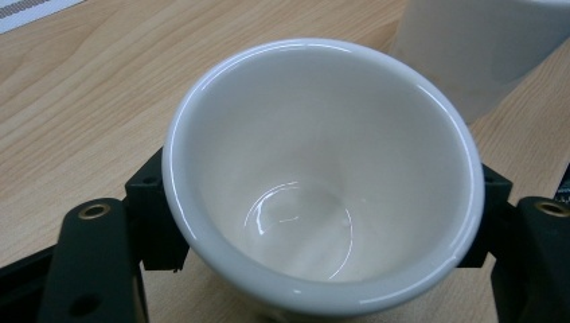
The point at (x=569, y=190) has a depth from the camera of 13.8 centimeters.
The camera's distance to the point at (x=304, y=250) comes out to 10.3 centimeters.
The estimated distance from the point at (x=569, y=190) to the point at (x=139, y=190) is 18.4 centimeters.
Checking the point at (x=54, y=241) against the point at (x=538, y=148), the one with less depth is the point at (x=54, y=241).
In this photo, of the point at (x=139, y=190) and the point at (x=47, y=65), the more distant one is the point at (x=47, y=65).
